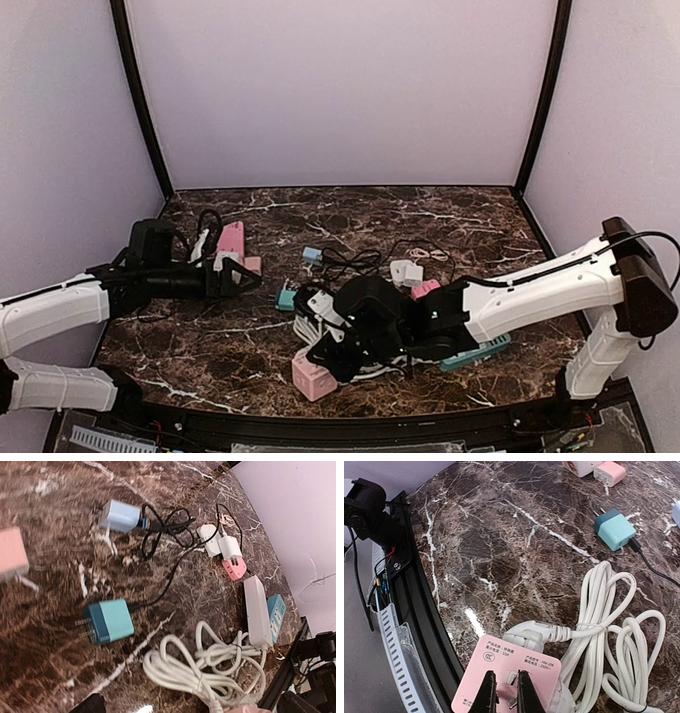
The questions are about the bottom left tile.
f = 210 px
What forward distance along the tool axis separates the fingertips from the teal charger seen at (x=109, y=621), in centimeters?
11.0 centimeters
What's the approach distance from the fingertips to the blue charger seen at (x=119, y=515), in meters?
0.187 meters
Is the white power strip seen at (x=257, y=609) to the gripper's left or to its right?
Right
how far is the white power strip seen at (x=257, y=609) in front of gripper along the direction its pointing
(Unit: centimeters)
27.3 centimeters
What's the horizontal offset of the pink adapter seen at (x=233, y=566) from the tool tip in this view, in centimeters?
Right by 8.5 centimeters
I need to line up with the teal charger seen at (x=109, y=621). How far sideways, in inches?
Left by 3.3 inches
